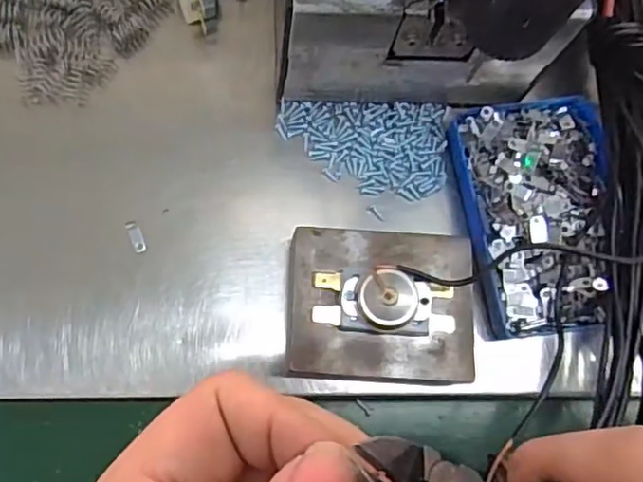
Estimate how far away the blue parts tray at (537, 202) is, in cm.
28.5
